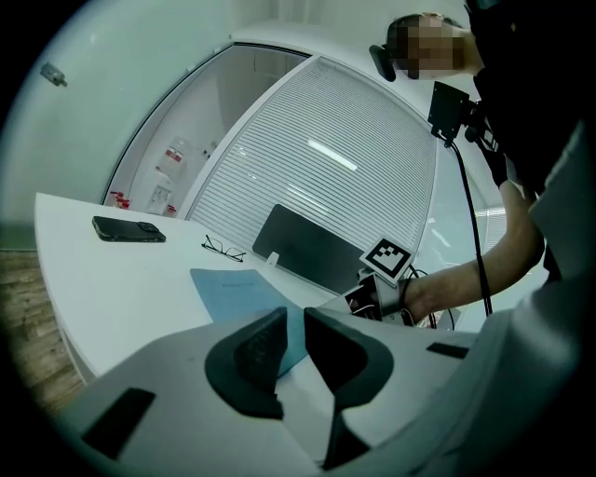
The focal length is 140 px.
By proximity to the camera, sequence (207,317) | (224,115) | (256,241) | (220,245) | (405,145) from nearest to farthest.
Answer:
(207,317) → (220,245) → (256,241) → (405,145) → (224,115)

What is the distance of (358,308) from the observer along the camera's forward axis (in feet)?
0.586

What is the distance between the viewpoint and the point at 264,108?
0.638m

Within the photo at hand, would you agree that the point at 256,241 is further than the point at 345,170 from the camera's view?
No

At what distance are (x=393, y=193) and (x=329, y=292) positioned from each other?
66.3 centimetres

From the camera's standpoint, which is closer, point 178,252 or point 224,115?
point 178,252

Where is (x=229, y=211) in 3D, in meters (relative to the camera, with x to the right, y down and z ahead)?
(-0.314, -0.125, 0.621)

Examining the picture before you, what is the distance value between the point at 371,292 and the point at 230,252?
0.425 m

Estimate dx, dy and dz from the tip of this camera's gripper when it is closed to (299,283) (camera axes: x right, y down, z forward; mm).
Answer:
(5, 123, 409)

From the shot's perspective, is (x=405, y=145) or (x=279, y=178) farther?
(x=405, y=145)

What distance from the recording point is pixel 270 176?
641mm

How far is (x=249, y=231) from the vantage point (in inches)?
24.76

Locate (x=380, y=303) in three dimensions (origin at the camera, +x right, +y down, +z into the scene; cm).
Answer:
(10.6, 8.3, 15.2)

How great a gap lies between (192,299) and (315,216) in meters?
0.585

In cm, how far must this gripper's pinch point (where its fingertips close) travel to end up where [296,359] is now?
10.2

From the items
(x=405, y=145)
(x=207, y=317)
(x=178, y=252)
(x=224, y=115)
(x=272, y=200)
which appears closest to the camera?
(x=207, y=317)

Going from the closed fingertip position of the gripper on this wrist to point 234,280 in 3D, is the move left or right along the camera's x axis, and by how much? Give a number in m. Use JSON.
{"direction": "left", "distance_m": 0.123}

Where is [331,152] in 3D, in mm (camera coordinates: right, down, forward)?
(192, -455, 670)

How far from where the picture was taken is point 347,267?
612mm

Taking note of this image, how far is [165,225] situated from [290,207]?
49.3 cm

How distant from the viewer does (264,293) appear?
9.78 inches

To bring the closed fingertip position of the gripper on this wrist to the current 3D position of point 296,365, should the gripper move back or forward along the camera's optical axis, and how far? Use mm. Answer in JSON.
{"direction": "forward", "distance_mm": 23}

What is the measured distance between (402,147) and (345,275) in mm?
936

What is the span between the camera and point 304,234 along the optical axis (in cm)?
59.4

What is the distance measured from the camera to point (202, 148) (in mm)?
1580

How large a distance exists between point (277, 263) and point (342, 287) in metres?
0.314

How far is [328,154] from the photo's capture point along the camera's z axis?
668mm
